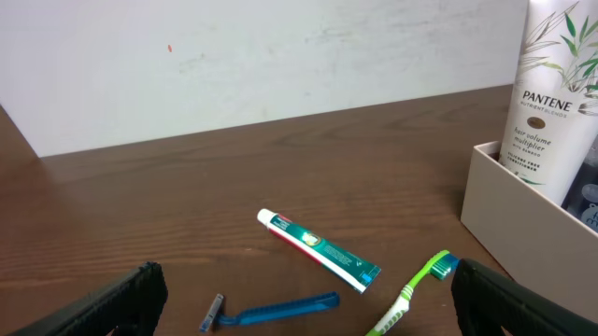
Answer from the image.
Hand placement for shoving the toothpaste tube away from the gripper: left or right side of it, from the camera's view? left
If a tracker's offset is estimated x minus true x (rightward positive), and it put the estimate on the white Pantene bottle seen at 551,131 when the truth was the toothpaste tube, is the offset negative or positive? positive
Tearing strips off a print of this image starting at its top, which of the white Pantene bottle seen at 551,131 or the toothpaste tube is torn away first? the white Pantene bottle
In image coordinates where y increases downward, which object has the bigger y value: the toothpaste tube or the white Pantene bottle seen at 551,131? the toothpaste tube
